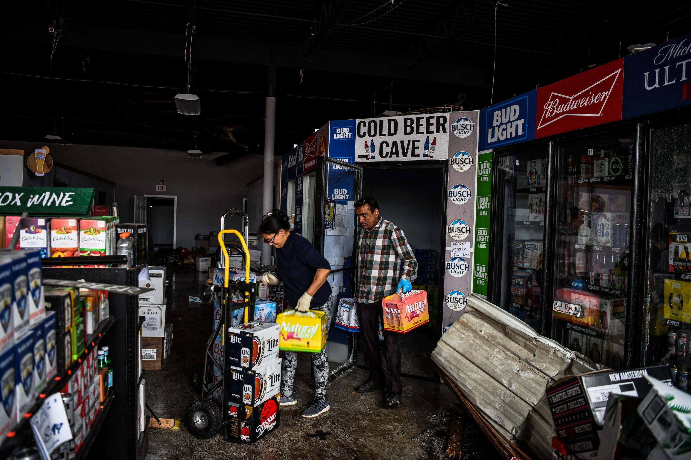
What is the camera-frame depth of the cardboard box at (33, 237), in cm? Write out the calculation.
Opposite edges: (41, 217), (41, 257)
Real size across the line of sight ≈ 21.5 cm
Apparent size = 257 − 217 = 40 px
Focal length ≈ 430 px
Depth = focal length × real size / apparent size = 430 × 21.5 / 40 = 231.1 cm
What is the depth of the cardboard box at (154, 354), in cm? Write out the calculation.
Opposite edges: (152, 337), (152, 370)
Real size across the line of sight ≈ 36.4 cm
Apparent size = 370 − 337 = 33 px
Depth = focal length × real size / apparent size = 430 × 36.4 / 33 = 474.3 cm
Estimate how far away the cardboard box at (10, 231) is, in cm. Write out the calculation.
Opposite edges: (7, 215), (6, 247)
Real size across the line of sight ≈ 17.5 cm
Apparent size = √((7 − 6)² + (247 − 215)²) = 32 px
Depth = focal length × real size / apparent size = 430 × 17.5 / 32 = 235.2 cm
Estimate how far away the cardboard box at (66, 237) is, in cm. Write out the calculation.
Opposite edges: (64, 218), (64, 257)
Real size across the line of sight ≈ 21.6 cm
Apparent size = 257 − 218 = 39 px
Depth = focal length × real size / apparent size = 430 × 21.6 / 39 = 238.2 cm
